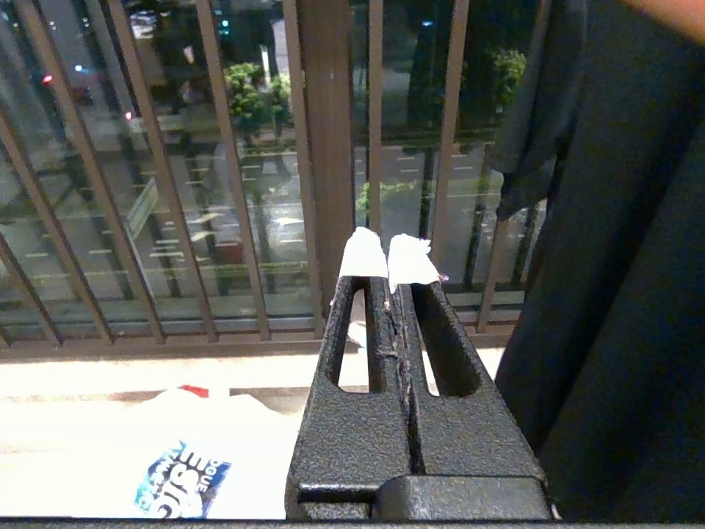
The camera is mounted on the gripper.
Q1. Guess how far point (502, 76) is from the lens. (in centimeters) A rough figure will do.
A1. 78 cm.

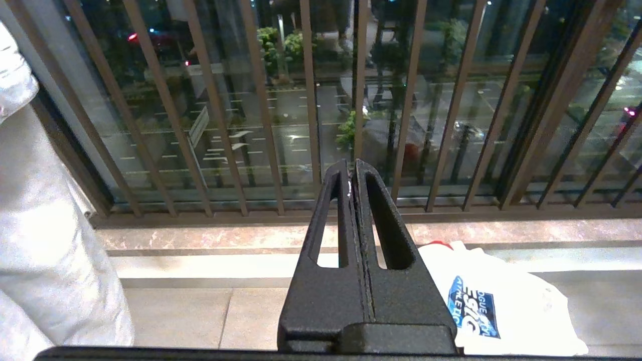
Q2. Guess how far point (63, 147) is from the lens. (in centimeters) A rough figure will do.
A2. 99 cm.

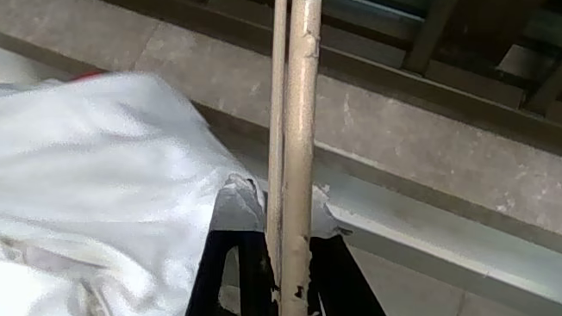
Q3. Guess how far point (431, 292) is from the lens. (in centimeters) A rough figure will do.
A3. 85 cm.

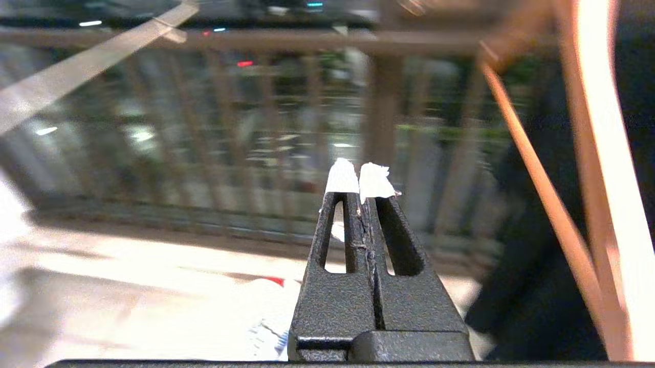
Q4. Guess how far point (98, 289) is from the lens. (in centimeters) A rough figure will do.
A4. 153 cm.

